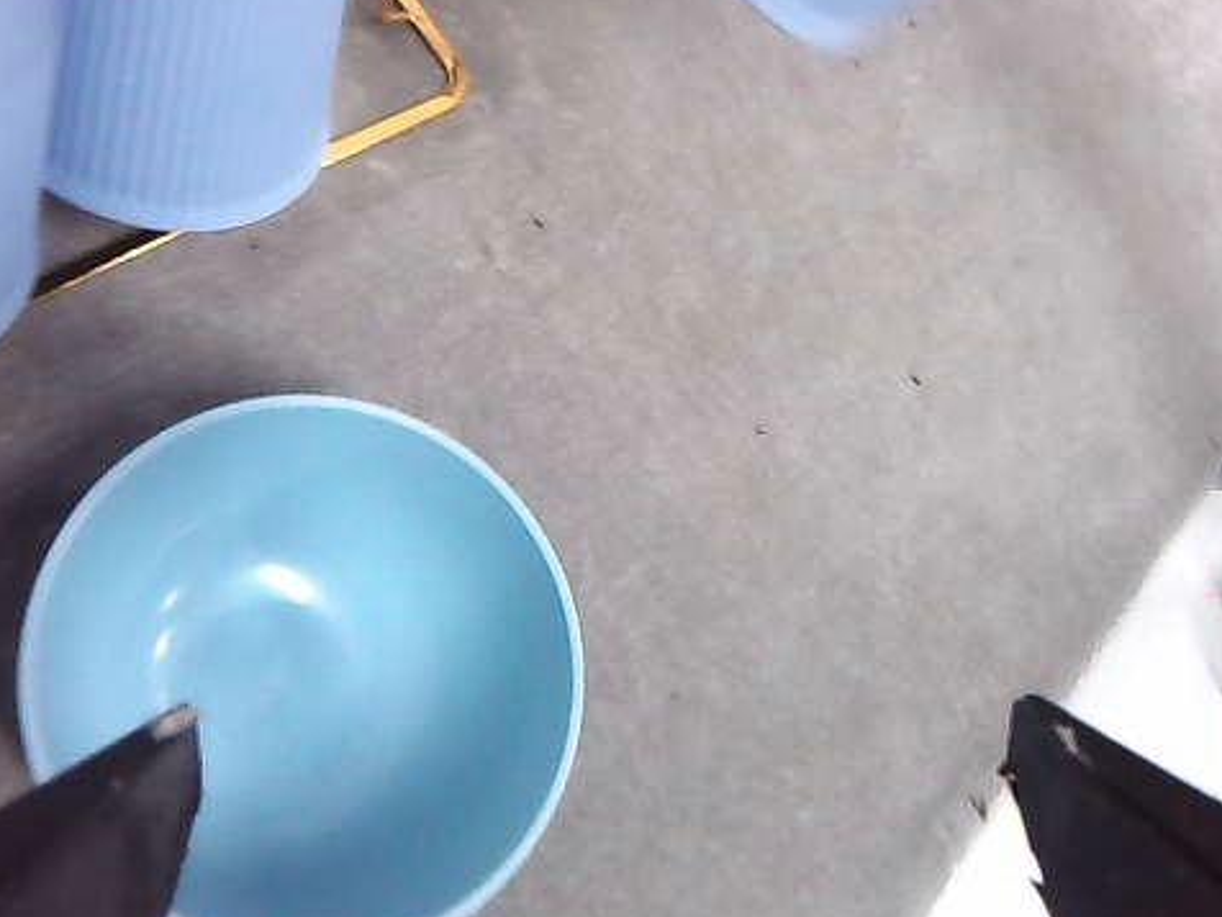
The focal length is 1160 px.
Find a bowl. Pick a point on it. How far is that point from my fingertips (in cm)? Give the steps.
Where the fingertips would meet: pixel (616, 738), depth ≈ 12.3 cm
Bowl: pixel (311, 571), depth ≈ 29.6 cm
Forward = object depth - fingertip depth = 29.6 - 12.3 = 17.3 cm
Right of the fingertips ≈ -7.6 cm
Down from the fingertips ≈ -0.1 cm
Straight-line distance = sqrt(forward^2 + right^2 + down^2) = sqrt(17.3^2 + (-7.6)^2 + (-0.1)^2) = 18.9 cm
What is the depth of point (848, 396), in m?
0.435
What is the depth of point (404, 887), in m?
0.254
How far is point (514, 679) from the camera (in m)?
0.281
